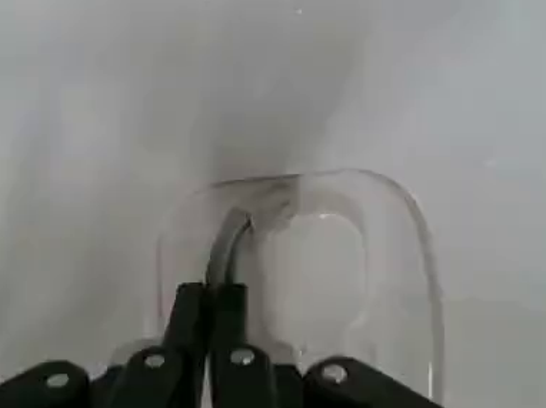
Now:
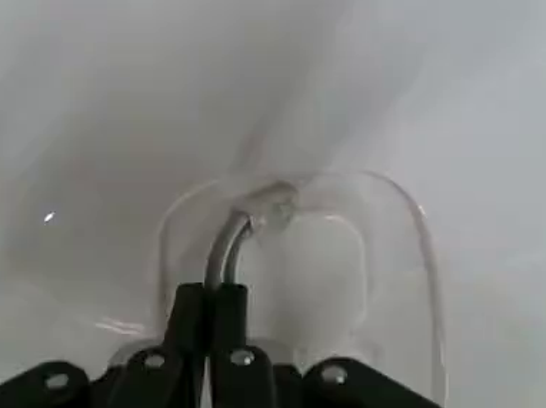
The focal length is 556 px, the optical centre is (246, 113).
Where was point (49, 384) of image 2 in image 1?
on the gripper
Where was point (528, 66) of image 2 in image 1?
out of view
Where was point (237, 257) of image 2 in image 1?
moved
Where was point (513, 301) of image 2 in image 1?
out of view
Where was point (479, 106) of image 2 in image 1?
out of view
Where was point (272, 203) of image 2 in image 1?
moved
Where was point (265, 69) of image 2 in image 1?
out of view
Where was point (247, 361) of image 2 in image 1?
on the gripper
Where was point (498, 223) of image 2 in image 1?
out of view
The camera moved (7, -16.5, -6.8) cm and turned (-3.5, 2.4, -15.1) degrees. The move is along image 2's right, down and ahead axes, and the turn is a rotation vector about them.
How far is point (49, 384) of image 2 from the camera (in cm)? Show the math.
Match in image 1: it moves with the camera, so can't triangulate
Estimated depth ≈ 10.1 cm
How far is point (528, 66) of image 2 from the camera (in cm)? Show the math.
Match in image 1: out of view, so can't triangulate
Estimated depth ≈ 17.5 cm
